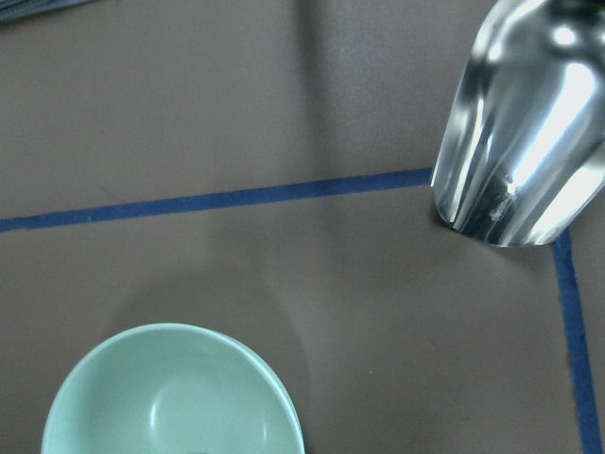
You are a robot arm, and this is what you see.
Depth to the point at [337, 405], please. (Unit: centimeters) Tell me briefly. From the viewpoint of this photo, the point at [337, 405] is 25.6 centimeters away.
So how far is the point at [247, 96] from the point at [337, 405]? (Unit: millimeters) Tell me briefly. From the point at [247, 96] to the point at [337, 405] it is 199 millimeters.
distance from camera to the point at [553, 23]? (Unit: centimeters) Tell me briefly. The depth of the point at [553, 23] is 22.9 centimeters.
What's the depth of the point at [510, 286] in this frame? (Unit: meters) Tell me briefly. The depth of the point at [510, 286] is 0.247 meters.
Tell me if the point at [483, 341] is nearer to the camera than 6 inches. no
